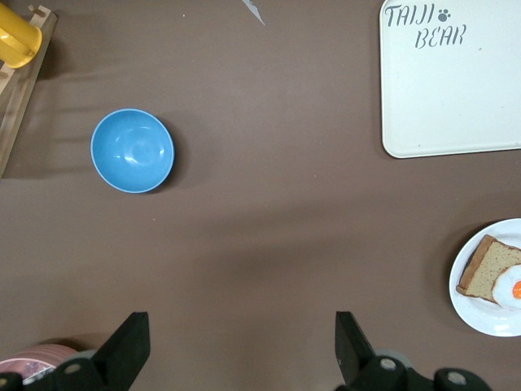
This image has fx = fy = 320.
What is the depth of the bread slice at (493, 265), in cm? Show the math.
Actual size ≈ 10.3 cm
Endpoints: (476, 297), (504, 245)
Size in the image = √((504 − 476)² + (297 − 245)²) = 59 px
Distance from the camera = focal length × actual size ÷ size in the image = 320 × 10.3 ÷ 59 = 55.9 cm
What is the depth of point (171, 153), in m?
0.53
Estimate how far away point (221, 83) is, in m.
0.54
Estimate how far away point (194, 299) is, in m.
0.60
